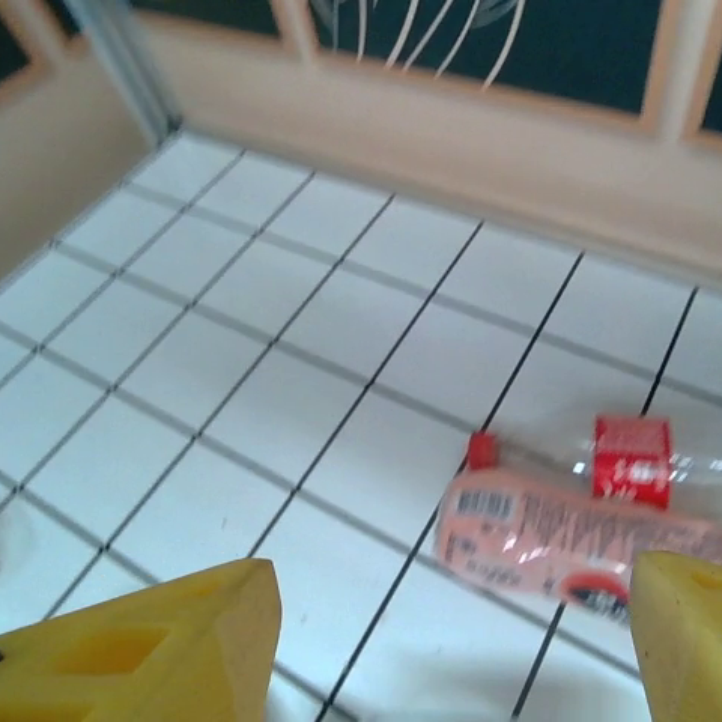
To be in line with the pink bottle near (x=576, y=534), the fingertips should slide 7.4 cm to the right.
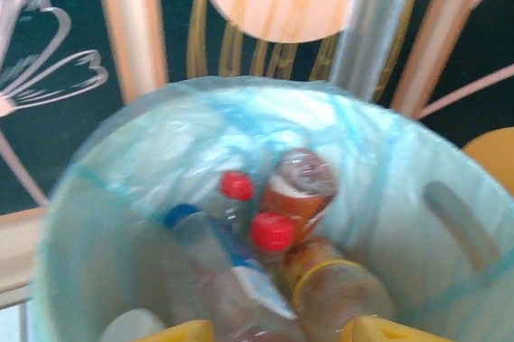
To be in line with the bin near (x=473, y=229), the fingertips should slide 13.2 cm to the right.
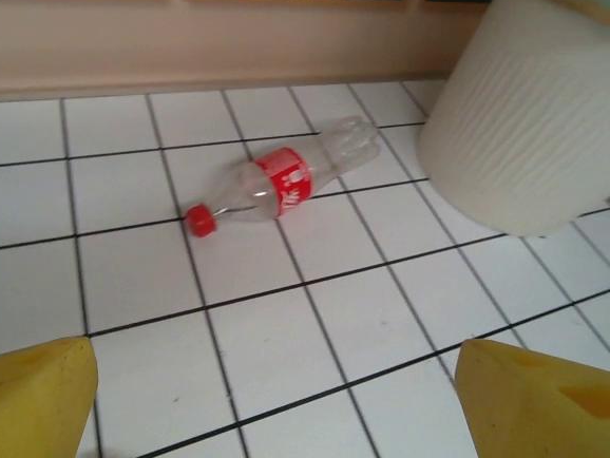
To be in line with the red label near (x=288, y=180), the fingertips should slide 1.5 cm to the right.
